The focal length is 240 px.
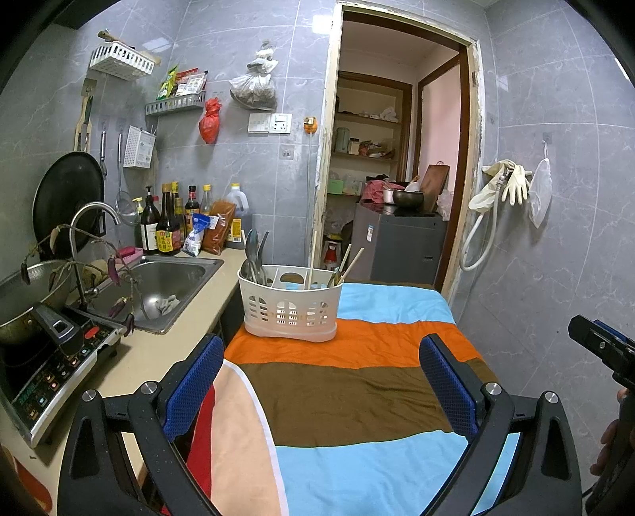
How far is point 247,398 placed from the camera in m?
0.314

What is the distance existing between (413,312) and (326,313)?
0.277 m

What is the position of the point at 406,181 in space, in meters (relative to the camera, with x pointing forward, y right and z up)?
(2.099, 0.833, 0.822)

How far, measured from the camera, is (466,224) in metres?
1.016

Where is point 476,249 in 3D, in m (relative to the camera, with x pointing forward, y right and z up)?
(1.045, 0.793, 0.096)

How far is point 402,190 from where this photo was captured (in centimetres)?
150.5

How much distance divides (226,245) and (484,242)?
120.6 centimetres

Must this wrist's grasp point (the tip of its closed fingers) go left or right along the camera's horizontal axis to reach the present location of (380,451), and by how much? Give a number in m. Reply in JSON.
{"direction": "right", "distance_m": 0.079}

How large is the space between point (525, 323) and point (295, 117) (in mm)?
1245

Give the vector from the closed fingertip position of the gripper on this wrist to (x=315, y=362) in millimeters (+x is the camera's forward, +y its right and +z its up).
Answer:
(273, -6, -130)

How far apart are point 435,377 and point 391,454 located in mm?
245

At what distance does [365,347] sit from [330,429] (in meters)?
0.205

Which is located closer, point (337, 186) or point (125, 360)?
point (125, 360)

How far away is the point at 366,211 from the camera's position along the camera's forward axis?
1.574m

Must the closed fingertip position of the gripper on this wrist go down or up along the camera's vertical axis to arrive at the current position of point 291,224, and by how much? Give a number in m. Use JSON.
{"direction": "up", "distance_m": 0.216}

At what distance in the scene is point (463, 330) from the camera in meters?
1.149

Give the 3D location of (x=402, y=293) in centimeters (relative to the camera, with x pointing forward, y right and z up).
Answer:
(65.5, 23.4, -7.2)

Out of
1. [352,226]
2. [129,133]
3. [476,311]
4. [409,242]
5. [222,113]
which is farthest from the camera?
[352,226]

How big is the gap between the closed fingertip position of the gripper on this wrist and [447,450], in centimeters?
29.3

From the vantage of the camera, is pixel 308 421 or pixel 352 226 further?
pixel 352 226

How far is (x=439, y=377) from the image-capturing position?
0.276ft

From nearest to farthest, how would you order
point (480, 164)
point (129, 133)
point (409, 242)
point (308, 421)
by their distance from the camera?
point (308, 421) → point (129, 133) → point (480, 164) → point (409, 242)

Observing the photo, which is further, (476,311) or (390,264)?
(390,264)

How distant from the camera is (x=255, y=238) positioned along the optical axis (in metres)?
0.427

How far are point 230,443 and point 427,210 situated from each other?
166.2 cm

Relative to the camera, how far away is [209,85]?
0.747m

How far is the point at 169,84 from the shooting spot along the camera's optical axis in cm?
63.6
